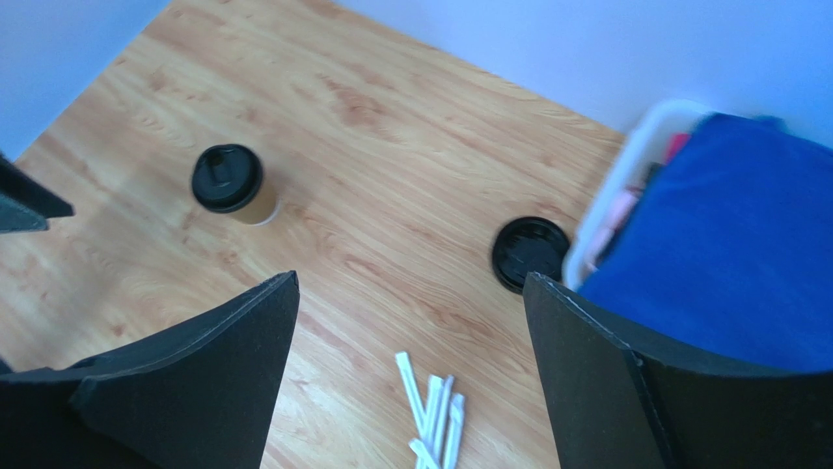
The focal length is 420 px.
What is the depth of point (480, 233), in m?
0.546
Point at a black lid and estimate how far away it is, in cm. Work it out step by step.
Location: (530, 248)
Edges: (492, 264), (568, 240)
Size in the image = √((568 − 492)² + (264 − 240)²) = 80 px
Real size ≈ 9.1 cm
Distance from the camera = focal length × real size / size in the image = 420 × 9.1 / 80 = 47.8 cm
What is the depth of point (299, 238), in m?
0.569
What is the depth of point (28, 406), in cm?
4.9
